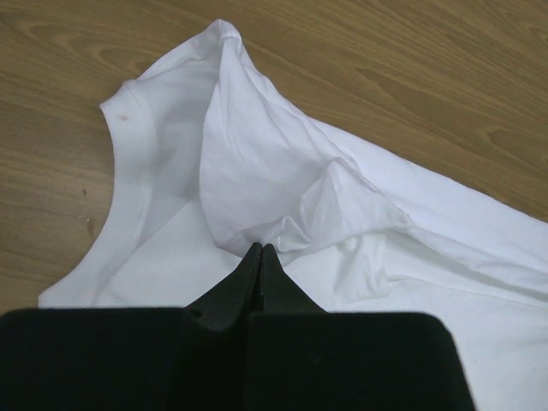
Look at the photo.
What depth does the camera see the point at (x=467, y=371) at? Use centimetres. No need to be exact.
35cm
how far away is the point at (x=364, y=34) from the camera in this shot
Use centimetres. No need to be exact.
34cm
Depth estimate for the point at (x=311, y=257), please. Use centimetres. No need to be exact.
30cm
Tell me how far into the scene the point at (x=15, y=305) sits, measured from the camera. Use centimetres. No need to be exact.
22cm
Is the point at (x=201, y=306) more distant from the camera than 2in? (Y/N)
Y
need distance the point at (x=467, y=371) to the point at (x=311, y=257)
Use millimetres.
219mm
